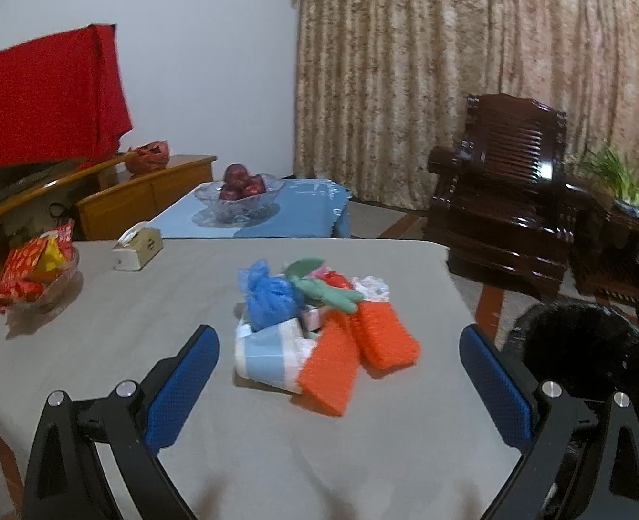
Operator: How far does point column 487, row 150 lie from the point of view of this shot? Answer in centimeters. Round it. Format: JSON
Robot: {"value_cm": 155}
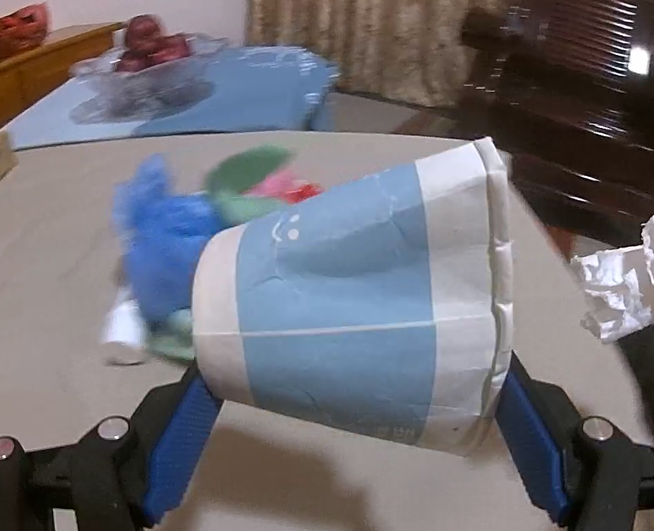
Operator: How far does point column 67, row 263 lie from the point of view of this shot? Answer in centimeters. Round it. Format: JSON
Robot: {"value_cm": 32}
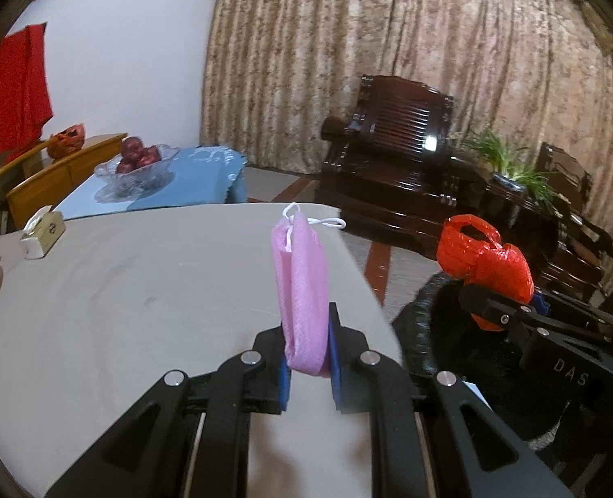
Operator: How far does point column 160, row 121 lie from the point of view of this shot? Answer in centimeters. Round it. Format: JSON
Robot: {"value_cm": 166}
